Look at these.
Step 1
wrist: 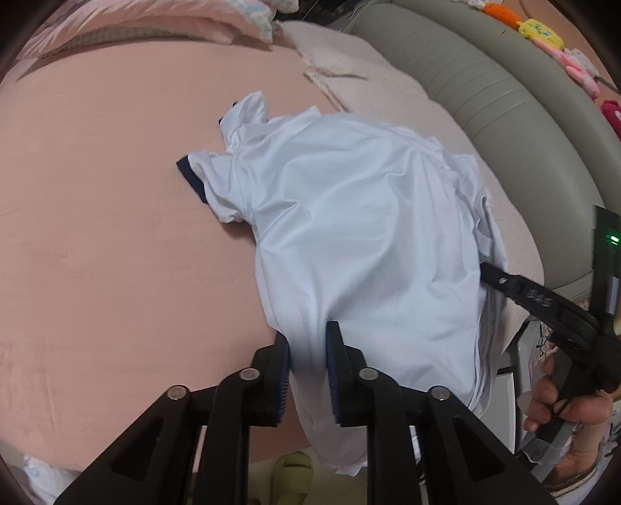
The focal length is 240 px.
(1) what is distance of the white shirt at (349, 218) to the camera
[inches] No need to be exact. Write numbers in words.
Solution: six inches
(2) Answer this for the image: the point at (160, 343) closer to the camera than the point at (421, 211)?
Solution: yes
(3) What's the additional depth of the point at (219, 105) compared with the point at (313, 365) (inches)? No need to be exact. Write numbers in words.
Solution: six inches
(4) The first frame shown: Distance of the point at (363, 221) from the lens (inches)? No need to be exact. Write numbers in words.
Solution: six inches
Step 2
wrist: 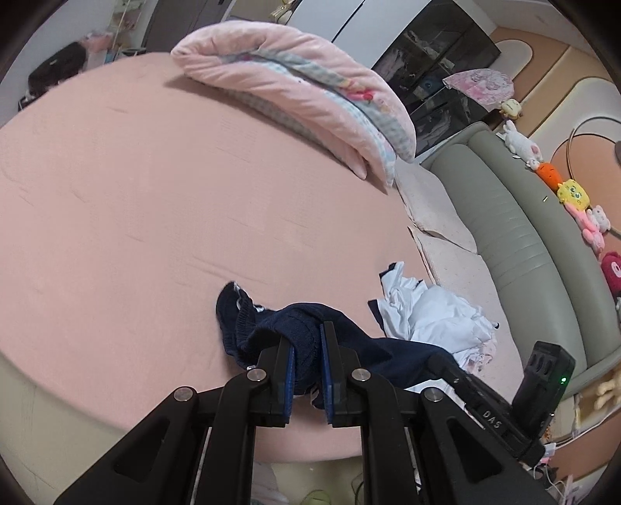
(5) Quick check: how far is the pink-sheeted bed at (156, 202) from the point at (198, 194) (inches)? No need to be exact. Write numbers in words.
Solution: three inches
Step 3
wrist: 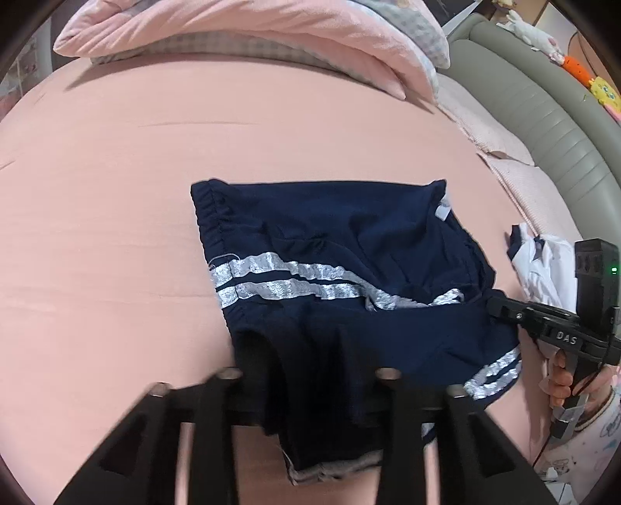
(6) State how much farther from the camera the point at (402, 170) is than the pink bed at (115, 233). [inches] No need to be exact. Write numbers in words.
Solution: five inches
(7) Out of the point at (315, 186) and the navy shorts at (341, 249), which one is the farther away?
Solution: the point at (315, 186)
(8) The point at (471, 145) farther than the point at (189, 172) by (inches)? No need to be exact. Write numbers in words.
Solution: eleven inches
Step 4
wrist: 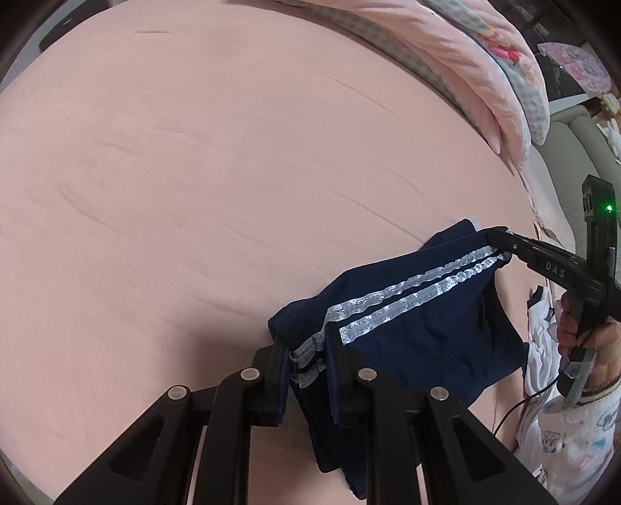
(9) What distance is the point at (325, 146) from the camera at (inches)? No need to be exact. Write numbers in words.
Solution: eight inches
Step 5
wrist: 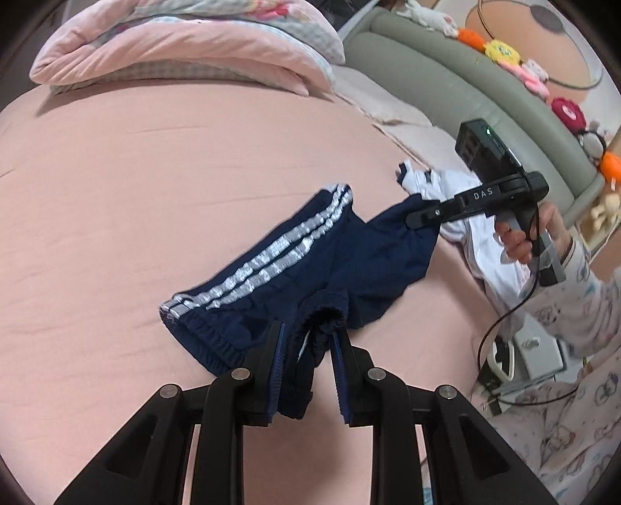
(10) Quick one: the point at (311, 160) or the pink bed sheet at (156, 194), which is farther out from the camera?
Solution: the point at (311, 160)
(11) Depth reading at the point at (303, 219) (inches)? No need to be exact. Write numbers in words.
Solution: ten inches
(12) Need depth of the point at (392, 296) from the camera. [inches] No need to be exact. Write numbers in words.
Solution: ten inches
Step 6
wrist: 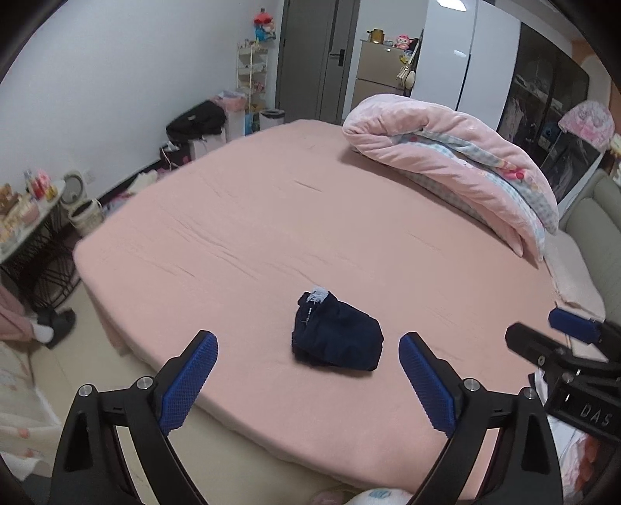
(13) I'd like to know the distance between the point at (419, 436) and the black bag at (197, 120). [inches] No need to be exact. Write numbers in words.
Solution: eighty-three inches
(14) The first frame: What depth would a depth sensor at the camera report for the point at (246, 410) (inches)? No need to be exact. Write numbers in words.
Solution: two inches
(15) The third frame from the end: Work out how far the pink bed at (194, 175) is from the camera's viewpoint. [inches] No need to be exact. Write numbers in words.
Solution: six inches
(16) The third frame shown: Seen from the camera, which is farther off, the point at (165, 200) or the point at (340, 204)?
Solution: the point at (340, 204)
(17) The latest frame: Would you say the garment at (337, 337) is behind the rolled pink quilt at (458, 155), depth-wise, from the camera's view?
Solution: no
